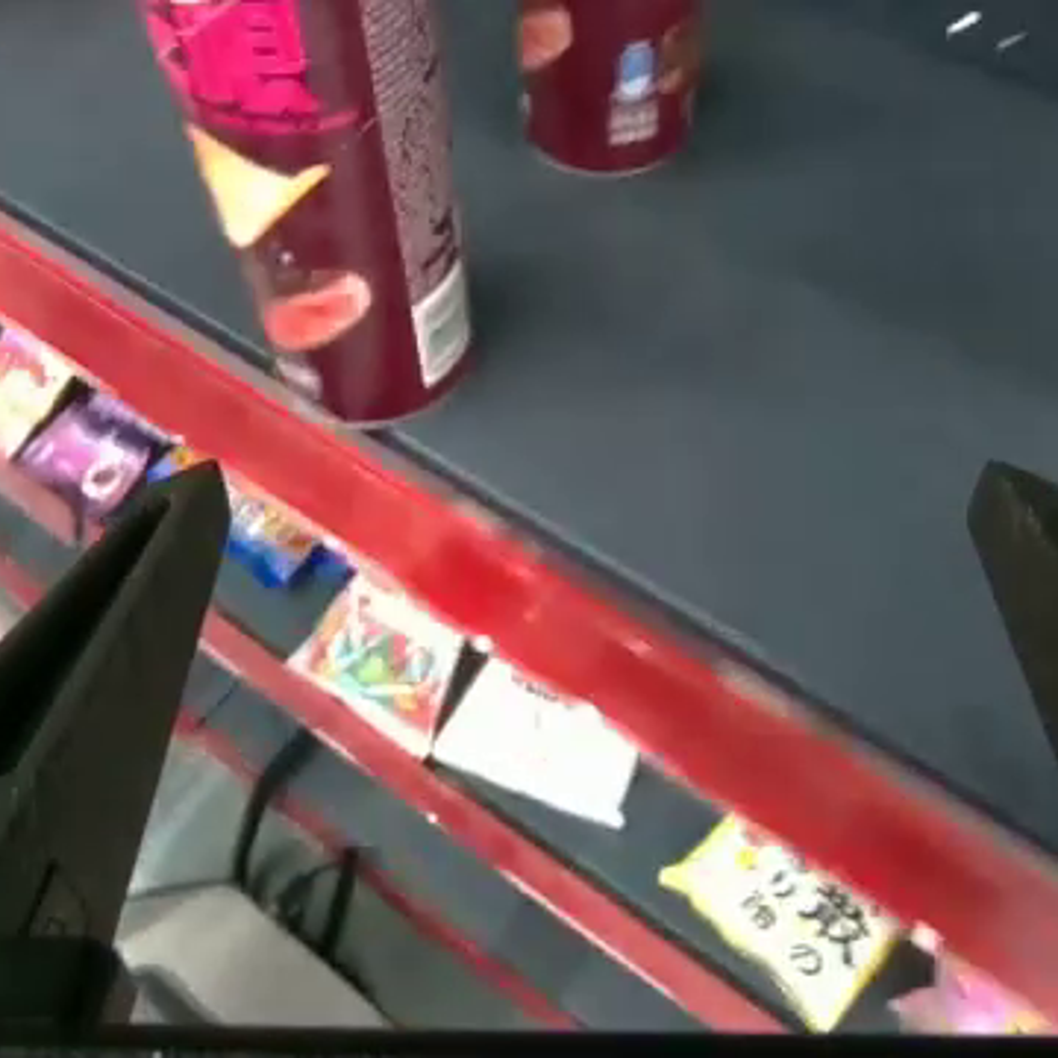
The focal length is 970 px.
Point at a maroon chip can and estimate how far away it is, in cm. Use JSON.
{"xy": [304, 74], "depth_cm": 19.2}
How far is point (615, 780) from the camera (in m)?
0.65
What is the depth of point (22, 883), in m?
0.08
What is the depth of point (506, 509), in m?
0.28
